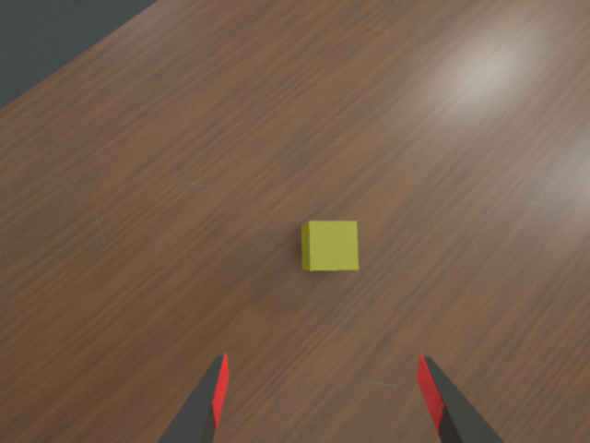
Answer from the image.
Query: Compared to the block located at column 329, row 245, how much farther from the lens is the surface at column 496, row 13? Answer in a sentence.
Result: Seen from the camera, the surface at column 496, row 13 lies further off than the block located at column 329, row 245 by about 9 cm.
Query: Compared to the surface at column 287, row 408, how much farther from the lens is the surface at column 407, row 152? Answer in a sentence.
Result: Seen from the camera, the surface at column 407, row 152 lies further off than the surface at column 287, row 408 by about 4 cm.
Query: What's the z-distance of the surface at column 214, row 147 from the camera? Answer in a sentence.
Result: Seen from the camera, the surface at column 214, row 147 lies at a depth of 28 cm.
